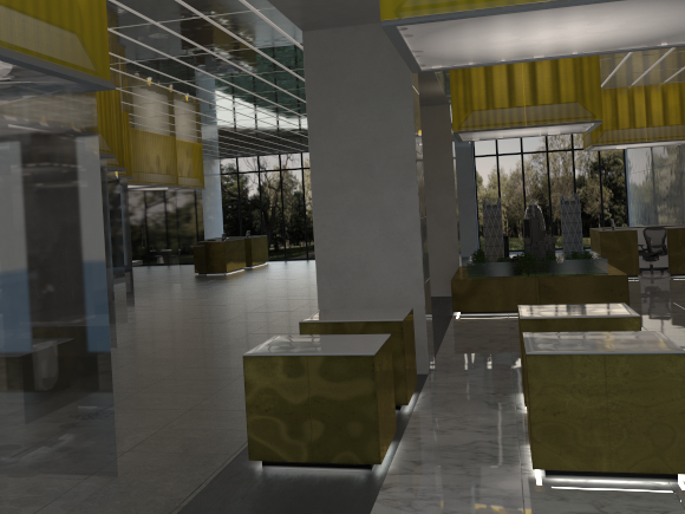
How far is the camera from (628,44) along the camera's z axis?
11679 mm

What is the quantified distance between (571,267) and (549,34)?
1392cm

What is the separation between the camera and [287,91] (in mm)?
27842

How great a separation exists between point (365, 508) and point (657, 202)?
3740 cm

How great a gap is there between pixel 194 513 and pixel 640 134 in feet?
90.2

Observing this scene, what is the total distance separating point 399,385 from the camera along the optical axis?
1286cm

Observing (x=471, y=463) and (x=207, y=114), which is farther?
(x=207, y=114)

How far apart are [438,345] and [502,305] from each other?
16.7 ft

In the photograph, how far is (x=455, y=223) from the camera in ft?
96.6

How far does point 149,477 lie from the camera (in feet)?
32.2

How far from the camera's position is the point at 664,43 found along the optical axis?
1182 cm

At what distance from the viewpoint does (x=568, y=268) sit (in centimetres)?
2396

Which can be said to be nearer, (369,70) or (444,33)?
(444,33)

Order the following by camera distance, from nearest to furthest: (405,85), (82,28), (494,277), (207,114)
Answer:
1. (82,28)
2. (405,85)
3. (494,277)
4. (207,114)

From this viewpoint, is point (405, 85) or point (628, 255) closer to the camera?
point (405, 85)

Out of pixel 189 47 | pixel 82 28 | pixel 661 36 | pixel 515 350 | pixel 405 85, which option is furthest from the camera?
pixel 189 47

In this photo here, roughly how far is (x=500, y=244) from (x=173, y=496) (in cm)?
1782

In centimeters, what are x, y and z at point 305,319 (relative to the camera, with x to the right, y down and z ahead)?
(-50, 80, 1318)

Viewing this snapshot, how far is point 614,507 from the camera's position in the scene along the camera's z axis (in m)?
8.87

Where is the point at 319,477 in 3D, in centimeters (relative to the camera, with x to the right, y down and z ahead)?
(-25, 209, 981)

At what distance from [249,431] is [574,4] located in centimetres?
490

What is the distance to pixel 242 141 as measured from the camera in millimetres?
45019

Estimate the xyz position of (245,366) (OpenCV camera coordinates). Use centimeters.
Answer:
(-97, 109, 1004)
